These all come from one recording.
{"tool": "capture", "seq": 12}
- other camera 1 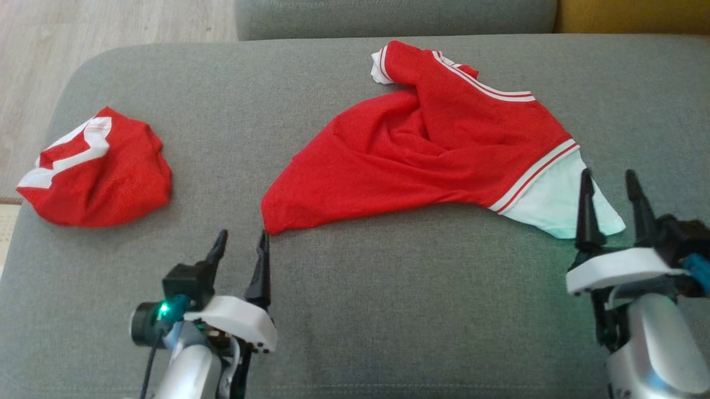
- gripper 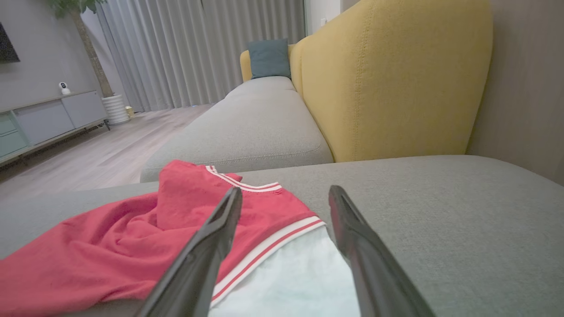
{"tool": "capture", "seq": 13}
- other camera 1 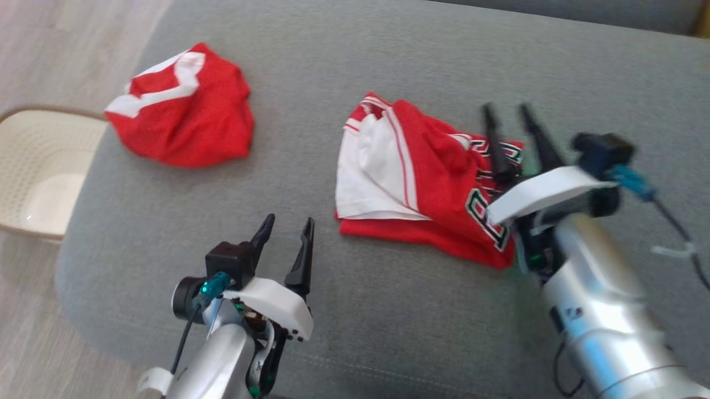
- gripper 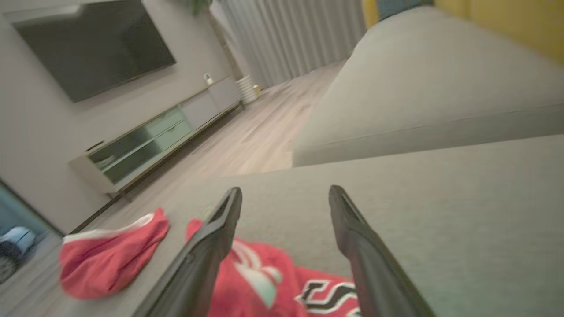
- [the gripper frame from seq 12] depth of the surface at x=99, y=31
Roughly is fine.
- Approximately 10ft
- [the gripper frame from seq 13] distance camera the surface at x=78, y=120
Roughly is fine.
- Approximately 6ft
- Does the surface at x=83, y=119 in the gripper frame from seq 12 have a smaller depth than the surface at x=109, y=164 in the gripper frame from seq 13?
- No
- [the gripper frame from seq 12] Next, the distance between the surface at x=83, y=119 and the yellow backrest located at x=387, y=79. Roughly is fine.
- Approximately 10ft
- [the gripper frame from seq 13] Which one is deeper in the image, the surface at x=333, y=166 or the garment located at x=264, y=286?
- The surface at x=333, y=166
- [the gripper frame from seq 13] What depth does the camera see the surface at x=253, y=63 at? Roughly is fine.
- Approximately 12ft
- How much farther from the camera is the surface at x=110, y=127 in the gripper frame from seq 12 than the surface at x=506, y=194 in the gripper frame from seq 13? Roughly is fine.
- 9ft
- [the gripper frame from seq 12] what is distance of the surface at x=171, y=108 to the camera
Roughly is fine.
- Approximately 12ft
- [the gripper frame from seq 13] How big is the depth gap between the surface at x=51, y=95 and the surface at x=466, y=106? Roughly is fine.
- Approximately 4ft
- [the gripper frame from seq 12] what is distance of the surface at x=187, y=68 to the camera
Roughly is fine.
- Approximately 11ft
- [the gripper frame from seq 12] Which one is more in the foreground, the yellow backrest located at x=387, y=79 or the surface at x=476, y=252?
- The surface at x=476, y=252
